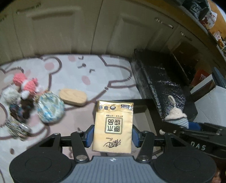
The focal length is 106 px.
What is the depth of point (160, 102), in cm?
31.2
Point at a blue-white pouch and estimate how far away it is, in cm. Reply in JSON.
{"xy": [50, 110], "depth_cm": 25.9}
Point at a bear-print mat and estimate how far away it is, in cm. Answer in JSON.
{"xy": [92, 78], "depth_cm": 36.7}
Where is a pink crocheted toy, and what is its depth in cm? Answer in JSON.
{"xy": [26, 84], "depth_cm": 24.4}
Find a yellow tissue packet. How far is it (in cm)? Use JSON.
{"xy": [113, 126], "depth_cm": 12.7}
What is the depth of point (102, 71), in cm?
39.3
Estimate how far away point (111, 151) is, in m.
0.119
